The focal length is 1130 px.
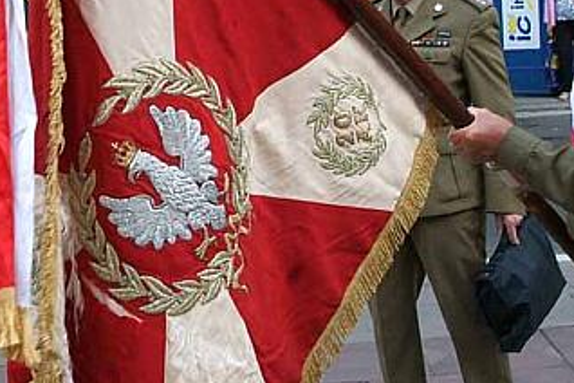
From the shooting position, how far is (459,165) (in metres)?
4.11

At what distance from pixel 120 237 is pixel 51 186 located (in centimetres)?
24

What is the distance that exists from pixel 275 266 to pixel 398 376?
6.07 feet

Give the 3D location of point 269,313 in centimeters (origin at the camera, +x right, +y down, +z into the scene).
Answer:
(-4, 27, 259)

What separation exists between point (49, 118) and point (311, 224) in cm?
74

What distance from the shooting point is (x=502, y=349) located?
4113mm

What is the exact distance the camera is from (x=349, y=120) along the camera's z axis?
2.67m

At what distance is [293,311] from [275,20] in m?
0.68

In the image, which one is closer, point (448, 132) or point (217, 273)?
point (217, 273)

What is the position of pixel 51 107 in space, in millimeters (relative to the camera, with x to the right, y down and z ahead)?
(-443, -161, 2178)

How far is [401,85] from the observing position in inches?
108

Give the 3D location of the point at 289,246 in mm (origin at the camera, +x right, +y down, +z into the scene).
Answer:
(8, 127, 2642)

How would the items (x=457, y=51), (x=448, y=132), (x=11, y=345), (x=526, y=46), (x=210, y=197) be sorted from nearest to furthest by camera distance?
1. (x=11, y=345)
2. (x=210, y=197)
3. (x=448, y=132)
4. (x=457, y=51)
5. (x=526, y=46)

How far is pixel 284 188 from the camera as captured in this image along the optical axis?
2.61 meters

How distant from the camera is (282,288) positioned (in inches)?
104

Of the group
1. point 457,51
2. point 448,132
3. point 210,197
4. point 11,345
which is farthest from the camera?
point 457,51

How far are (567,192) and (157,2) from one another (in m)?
1.08

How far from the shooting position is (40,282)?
6.93 feet

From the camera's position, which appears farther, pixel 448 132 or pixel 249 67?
pixel 448 132

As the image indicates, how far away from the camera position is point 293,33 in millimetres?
2578

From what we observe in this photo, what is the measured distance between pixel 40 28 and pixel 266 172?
624 millimetres

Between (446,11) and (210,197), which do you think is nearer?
(210,197)

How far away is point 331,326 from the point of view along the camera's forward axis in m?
2.72
